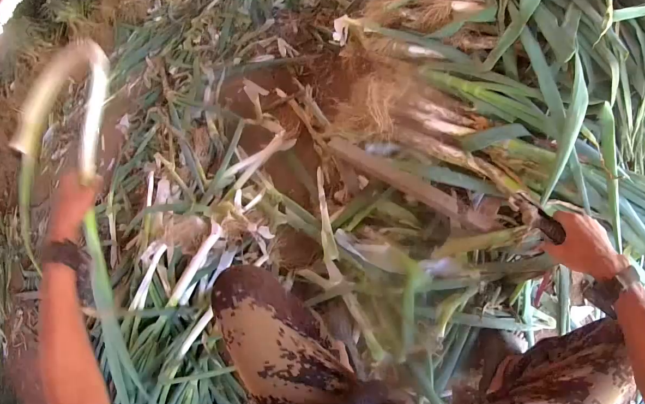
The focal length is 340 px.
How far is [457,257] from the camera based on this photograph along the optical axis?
0.841 metres

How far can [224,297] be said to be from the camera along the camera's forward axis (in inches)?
17.19

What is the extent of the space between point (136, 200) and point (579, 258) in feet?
4.337

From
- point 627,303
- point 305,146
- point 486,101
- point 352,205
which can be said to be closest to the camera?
point 627,303

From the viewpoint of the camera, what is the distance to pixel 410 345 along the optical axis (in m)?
0.778

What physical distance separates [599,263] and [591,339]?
5.05 inches

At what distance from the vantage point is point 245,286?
0.444 metres

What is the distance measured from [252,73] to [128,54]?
0.936 meters

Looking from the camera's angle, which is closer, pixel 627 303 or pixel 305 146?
pixel 627 303

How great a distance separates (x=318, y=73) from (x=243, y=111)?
315 mm

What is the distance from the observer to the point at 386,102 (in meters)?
0.658

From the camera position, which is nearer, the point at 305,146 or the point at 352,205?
the point at 352,205

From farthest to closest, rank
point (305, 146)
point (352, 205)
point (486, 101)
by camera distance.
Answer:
point (305, 146)
point (352, 205)
point (486, 101)

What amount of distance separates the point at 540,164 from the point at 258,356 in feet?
1.869

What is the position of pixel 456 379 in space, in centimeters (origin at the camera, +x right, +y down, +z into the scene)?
(31.7, 45.6, 71.6)

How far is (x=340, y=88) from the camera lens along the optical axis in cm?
116.8

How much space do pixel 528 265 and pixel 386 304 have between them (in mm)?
395

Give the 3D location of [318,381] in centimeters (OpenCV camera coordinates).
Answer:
(-1.8, 25.9, 44.0)

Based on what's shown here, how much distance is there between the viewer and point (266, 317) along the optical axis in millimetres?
443

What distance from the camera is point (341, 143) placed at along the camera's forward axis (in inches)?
28.81

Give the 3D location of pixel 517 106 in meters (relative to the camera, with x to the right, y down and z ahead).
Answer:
(0.371, -0.193, 0.554)

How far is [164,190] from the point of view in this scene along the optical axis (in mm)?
1007
